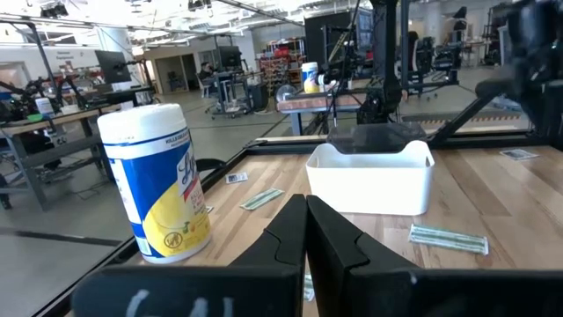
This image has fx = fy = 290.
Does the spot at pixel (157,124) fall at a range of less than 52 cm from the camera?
yes
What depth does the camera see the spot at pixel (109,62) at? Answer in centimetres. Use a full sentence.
The camera sees the spot at pixel (109,62) at a depth of 295.8 cm.
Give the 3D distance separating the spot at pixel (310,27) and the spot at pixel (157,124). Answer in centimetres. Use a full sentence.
The estimated distance from the spot at pixel (157,124) to the spot at pixel (310,27) is 332.1 cm.
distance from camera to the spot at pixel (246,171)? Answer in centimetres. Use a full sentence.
Along the camera's viewing axis, the spot at pixel (246,171) is 71.1 cm out.
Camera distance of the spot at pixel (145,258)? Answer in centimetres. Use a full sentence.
Measured from the camera, the spot at pixel (145,258) is 39.6 cm away.
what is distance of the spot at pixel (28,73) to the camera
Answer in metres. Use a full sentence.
Along the camera's viewing axis, the spot at pixel (28,73) is 3.563 m out.
